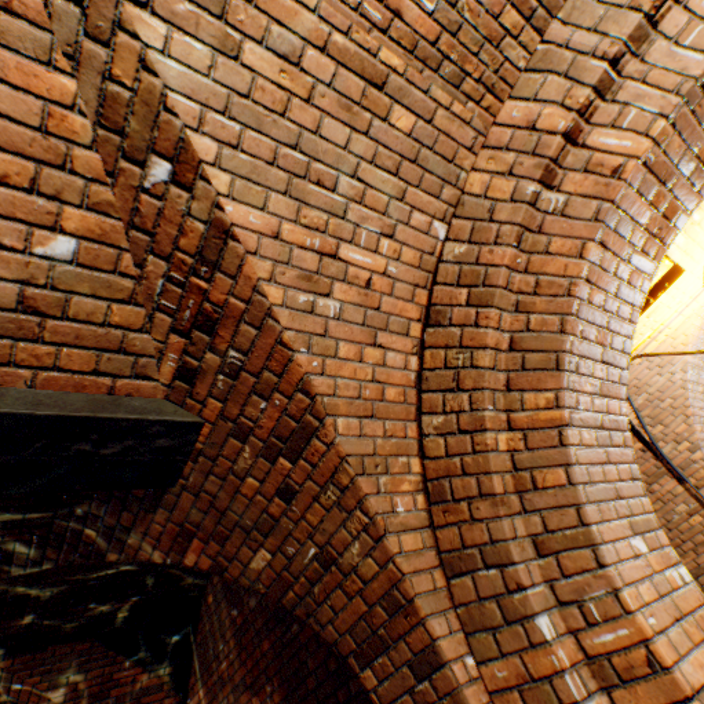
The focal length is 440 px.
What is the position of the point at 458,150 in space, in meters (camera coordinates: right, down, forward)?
(0.54, -1.03, 2.37)

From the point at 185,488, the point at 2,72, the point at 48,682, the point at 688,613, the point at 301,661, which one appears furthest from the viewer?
the point at 48,682

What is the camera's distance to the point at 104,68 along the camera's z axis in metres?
1.54

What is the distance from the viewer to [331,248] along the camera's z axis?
2099 millimetres

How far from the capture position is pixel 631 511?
80.8 inches

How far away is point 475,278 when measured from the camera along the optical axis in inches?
87.6

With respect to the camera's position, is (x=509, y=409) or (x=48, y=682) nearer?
(x=509, y=409)

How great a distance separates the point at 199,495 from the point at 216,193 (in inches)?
65.4

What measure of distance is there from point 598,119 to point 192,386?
222cm

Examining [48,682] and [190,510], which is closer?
[190,510]

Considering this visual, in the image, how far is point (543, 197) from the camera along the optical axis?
2.13 metres

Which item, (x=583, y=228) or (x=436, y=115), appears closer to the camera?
(x=583, y=228)

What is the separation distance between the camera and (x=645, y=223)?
7.03 feet

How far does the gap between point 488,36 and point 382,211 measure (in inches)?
34.8

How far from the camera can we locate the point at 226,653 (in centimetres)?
395

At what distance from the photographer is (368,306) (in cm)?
226

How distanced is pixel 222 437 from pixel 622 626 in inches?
75.3

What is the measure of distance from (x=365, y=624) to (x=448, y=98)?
261cm

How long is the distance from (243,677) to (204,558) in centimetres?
184

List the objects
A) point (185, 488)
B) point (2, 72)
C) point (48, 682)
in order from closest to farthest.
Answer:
point (2, 72)
point (185, 488)
point (48, 682)

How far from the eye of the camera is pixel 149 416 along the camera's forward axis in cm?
210

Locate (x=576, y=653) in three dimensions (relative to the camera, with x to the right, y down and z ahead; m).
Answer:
(0.89, 1.20, 1.70)

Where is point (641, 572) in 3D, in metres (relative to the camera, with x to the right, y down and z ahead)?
(1.21, 0.92, 1.81)
